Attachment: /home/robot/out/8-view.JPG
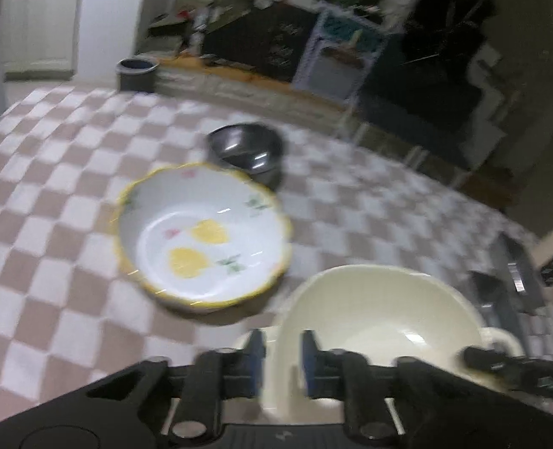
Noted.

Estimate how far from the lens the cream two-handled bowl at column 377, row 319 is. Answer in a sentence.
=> The cream two-handled bowl at column 377, row 319 sits about 20.2 cm away.
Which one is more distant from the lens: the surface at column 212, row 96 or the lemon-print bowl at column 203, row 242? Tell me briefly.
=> Looks like the surface at column 212, row 96.
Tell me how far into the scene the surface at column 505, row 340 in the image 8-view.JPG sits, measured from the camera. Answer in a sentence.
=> That's 19.1 cm.
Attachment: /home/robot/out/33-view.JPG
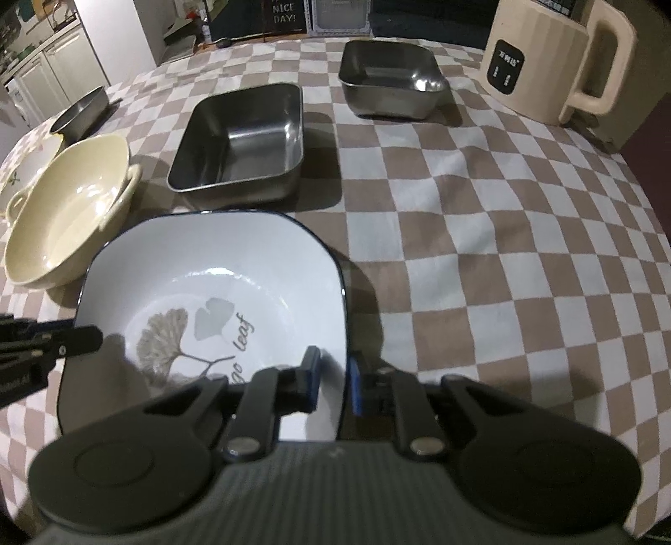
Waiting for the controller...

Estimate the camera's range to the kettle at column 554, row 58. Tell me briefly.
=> About 20.9 cm from the camera.
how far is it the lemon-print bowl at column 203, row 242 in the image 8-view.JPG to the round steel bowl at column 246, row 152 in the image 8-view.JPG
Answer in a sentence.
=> I'd say 14.2 cm.
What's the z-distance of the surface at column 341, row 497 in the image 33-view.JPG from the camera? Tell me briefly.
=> Depth: 4.2 cm.
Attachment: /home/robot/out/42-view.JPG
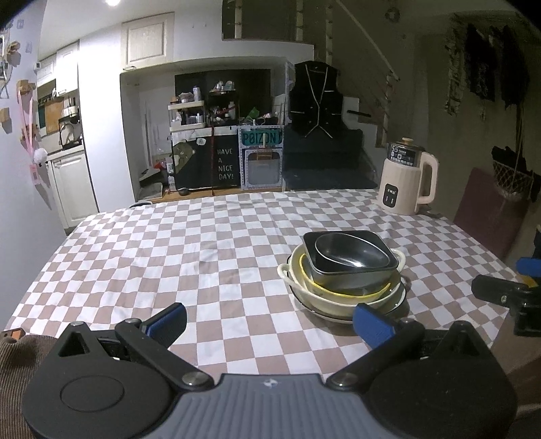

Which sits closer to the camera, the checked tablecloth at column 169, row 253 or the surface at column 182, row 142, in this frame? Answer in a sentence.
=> The checked tablecloth at column 169, row 253 is nearer the lens.
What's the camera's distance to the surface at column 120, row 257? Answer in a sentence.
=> It's 49.7 cm away.
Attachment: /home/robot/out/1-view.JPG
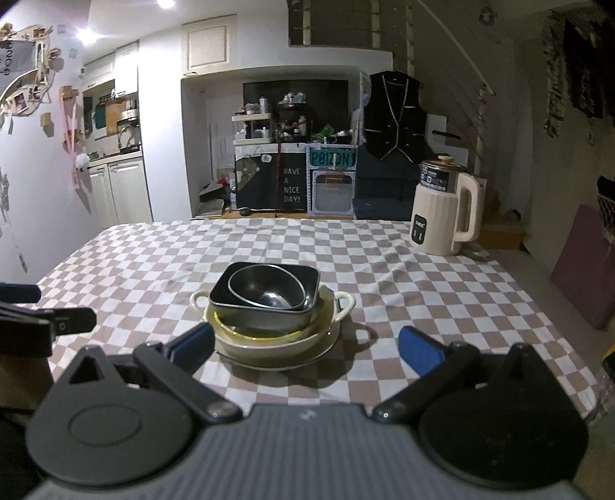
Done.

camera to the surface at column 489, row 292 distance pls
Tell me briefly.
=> Around 48.9 cm.
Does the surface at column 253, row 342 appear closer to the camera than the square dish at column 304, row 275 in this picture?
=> Yep.
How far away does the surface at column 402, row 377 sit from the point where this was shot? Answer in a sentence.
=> The surface at column 402, row 377 sits about 33.1 cm away.
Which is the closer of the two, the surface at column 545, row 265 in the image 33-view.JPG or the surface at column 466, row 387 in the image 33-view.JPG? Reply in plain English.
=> Looks like the surface at column 466, row 387 in the image 33-view.JPG.
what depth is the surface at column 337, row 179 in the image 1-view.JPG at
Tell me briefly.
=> Close to 214.9 cm.
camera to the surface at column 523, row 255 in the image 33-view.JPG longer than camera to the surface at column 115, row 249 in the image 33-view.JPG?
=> Yep.
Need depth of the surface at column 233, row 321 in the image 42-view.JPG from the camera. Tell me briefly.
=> Roughly 36.2 cm.
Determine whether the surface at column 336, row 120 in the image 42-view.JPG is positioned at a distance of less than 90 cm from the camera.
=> Nope.
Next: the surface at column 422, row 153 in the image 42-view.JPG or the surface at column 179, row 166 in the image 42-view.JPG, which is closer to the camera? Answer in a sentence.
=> The nearer one is the surface at column 422, row 153 in the image 42-view.JPG.
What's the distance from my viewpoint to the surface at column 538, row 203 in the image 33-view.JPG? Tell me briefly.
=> 23.1 cm.
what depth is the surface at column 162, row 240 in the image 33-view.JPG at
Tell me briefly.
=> 17.5 cm, roughly.
